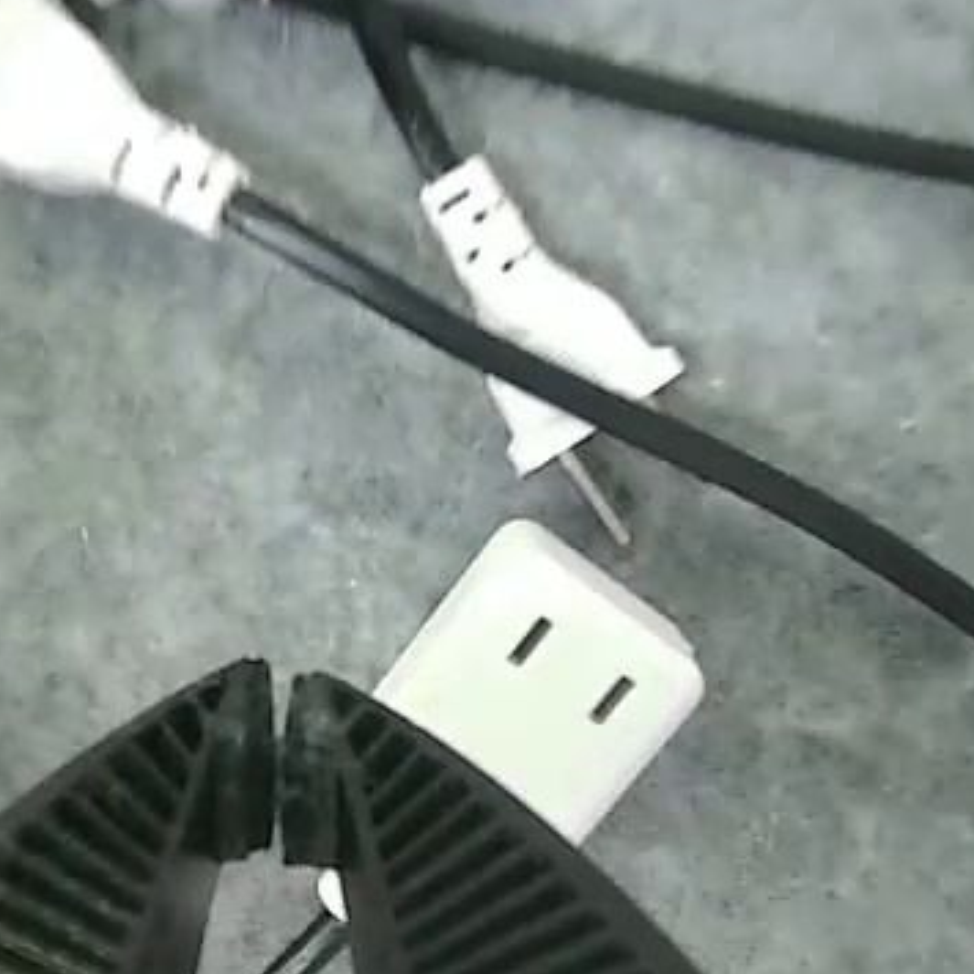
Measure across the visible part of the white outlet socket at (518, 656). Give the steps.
Physical size ≈ 3.2 cm
Opposite edges: (441, 598), (652, 756)
Size in the image = sqrt((652 - 441)^2 + (756 - 598)^2) = 264 px
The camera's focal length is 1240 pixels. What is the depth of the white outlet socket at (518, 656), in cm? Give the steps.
Distance = focal length * physical size / size in the image = 1240 * 3.2 / 264 = 15.0 cm
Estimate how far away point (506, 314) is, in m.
0.167
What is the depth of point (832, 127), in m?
0.171
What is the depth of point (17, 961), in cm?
8.9
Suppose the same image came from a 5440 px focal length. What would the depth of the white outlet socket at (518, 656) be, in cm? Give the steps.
Distance = focal length * physical size / size in the image = 5440 * 3.2 / 264 = 65.9 cm
